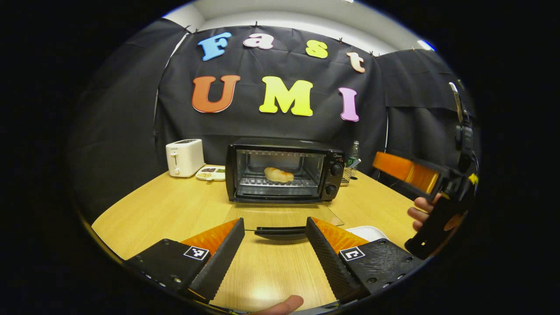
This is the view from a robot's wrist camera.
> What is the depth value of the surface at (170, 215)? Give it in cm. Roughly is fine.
Roughly 25 cm.
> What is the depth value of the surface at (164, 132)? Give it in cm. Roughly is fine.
Roughly 67 cm.
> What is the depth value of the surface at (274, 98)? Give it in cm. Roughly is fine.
Roughly 77 cm.
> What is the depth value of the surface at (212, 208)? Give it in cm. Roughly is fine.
Roughly 33 cm.
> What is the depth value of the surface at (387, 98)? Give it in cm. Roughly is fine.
Roughly 74 cm.
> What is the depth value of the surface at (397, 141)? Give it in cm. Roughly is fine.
Roughly 78 cm.
